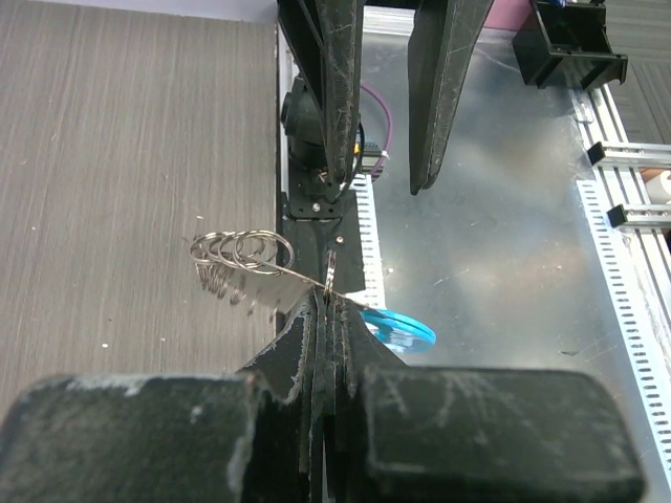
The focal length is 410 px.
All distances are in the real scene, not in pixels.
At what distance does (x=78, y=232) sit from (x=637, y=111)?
2363 mm

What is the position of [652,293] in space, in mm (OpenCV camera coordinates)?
(462, 59, 594)

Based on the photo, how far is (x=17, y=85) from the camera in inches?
21.80

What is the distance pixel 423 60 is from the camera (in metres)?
0.131

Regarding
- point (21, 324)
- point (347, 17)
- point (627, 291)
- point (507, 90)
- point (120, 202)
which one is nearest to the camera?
point (347, 17)

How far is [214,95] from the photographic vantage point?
0.598 m

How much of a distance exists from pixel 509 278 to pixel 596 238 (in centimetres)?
17.0

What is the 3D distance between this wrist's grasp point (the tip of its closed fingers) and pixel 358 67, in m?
0.079

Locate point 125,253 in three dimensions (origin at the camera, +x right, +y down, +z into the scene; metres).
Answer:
(-0.255, -0.001, 0.494)

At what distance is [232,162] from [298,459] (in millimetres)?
542

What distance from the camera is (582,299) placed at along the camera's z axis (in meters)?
0.572

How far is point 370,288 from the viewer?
0.527 m

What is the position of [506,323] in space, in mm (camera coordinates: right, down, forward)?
(224, 92, 539)

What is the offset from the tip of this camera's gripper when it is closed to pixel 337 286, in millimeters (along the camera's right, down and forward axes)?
(4, 23, 370)

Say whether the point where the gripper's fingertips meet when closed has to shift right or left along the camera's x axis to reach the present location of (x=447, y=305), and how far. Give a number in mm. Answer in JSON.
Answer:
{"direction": "right", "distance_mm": 147}

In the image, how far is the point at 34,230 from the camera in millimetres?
487

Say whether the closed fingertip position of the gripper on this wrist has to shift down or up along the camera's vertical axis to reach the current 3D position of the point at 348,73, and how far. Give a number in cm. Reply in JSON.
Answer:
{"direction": "up", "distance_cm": 6.8}

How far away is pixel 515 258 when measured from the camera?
1.894 ft

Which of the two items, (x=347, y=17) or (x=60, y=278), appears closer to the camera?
(x=347, y=17)

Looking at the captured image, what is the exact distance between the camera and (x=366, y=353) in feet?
0.290

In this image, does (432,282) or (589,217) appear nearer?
(432,282)

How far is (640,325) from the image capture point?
0.572 m

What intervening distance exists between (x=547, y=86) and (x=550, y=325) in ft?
1.398

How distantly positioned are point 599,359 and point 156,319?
565 mm

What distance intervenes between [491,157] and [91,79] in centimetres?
59.7

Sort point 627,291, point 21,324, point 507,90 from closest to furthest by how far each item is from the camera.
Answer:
point 21,324 → point 627,291 → point 507,90
